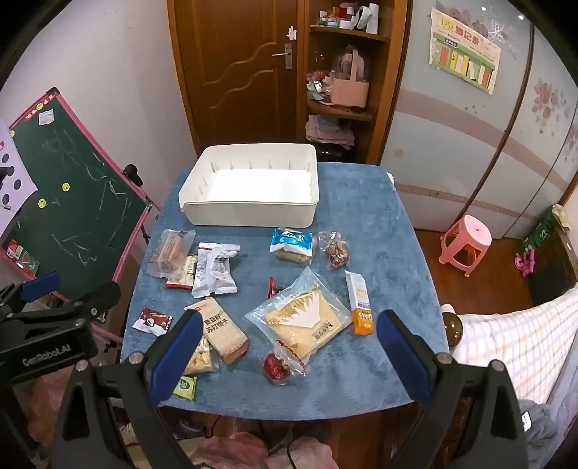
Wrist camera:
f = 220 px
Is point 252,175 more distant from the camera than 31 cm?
Yes
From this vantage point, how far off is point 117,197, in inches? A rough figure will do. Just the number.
24
